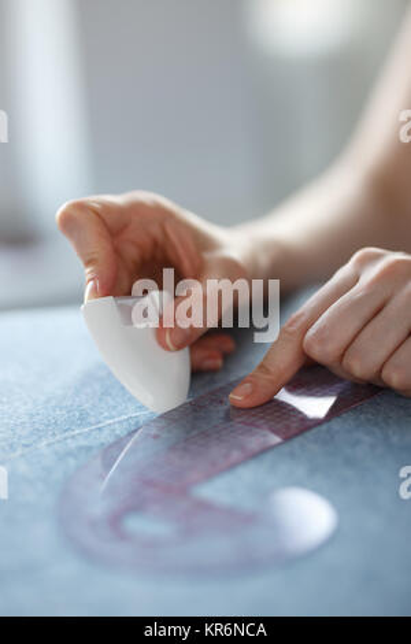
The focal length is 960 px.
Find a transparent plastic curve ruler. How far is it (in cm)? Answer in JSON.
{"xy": [188, 455], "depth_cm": 51.7}
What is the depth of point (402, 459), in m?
0.509
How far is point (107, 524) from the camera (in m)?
0.462
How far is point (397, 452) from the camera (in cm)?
51.6
